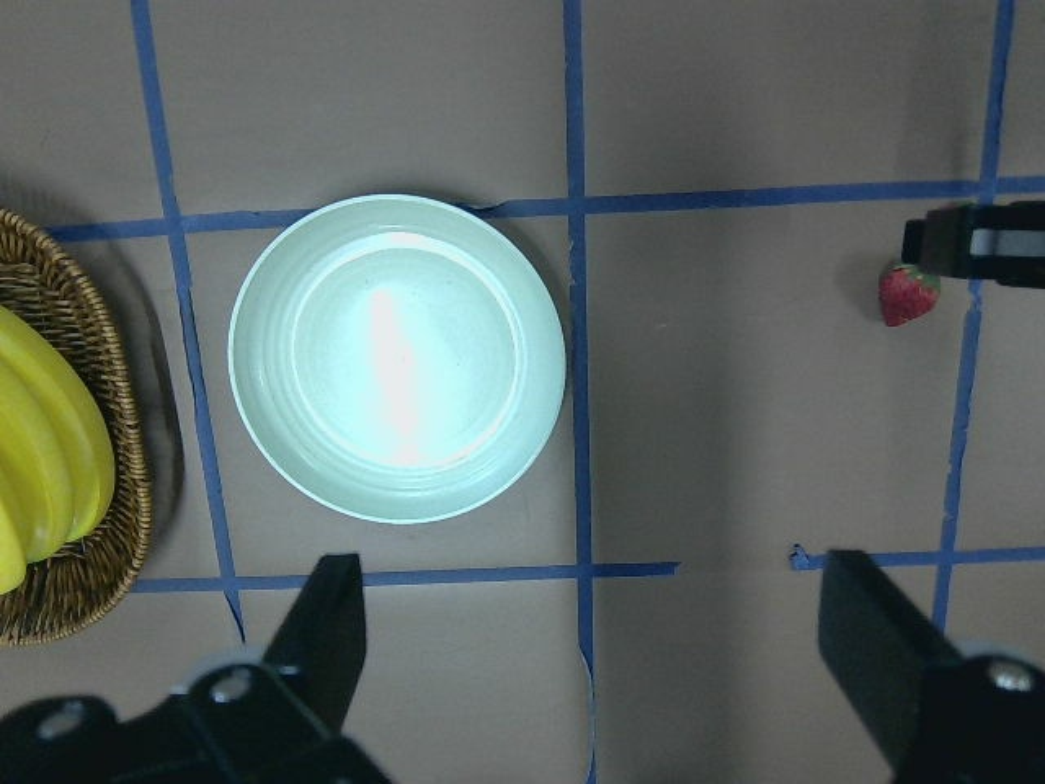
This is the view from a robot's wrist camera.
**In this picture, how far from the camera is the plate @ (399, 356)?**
464 mm

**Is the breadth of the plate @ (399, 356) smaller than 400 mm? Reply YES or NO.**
YES

